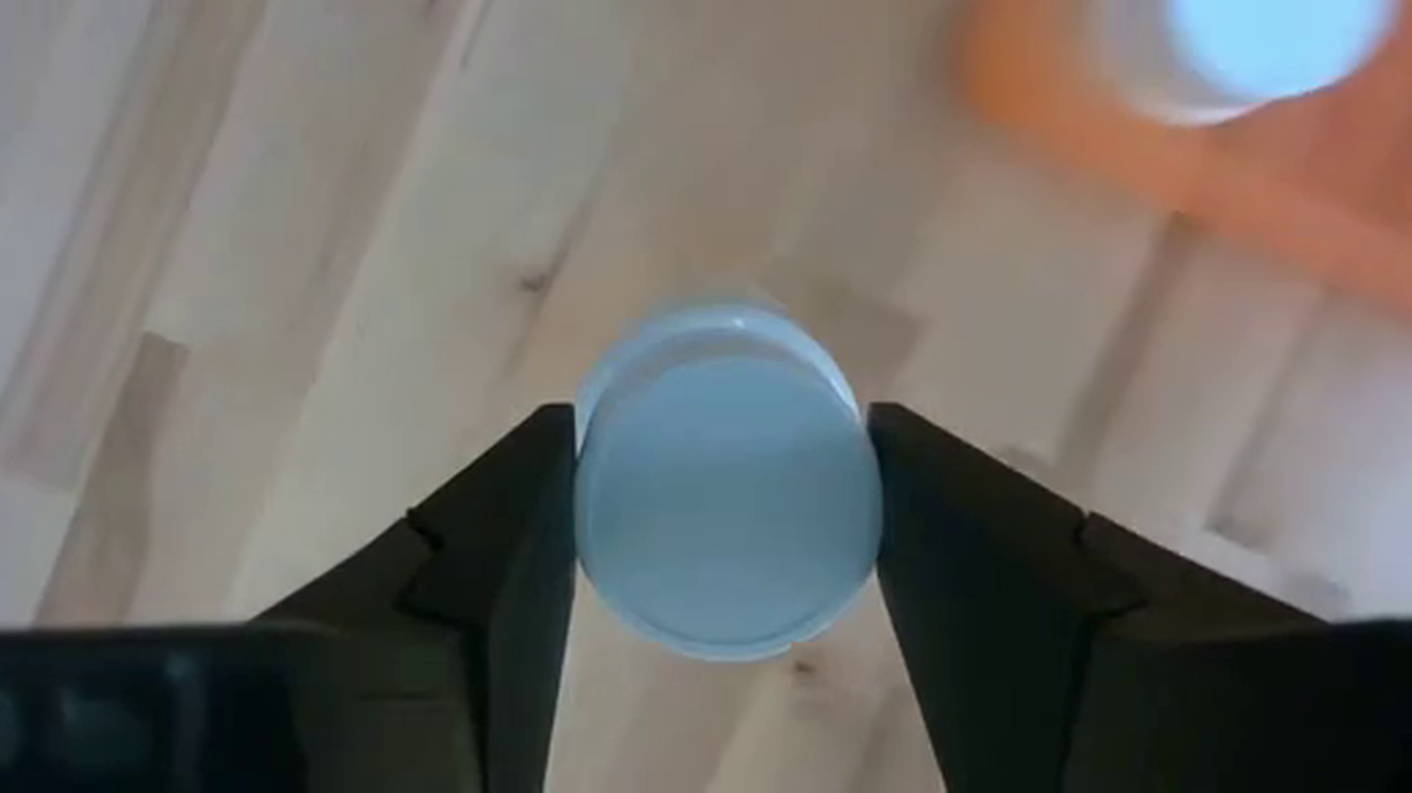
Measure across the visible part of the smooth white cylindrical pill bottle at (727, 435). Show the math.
Actual size ≈ 4.2 cm
Edge pixels: (727, 303), (727, 659)
Size in pixels = 659 - 303 = 356 px
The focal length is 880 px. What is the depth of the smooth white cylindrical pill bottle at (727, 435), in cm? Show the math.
Depth = focal length × actual size / size in pixels = 880 × 4.2 / 356 = 10.4 cm
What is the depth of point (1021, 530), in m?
0.072
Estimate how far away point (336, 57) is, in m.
0.212
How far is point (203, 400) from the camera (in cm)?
21.9
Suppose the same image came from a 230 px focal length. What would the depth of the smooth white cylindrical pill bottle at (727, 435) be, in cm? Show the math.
Depth = focal length × actual size / size in pixels = 230 × 4.2 / 356 = 2.7 cm
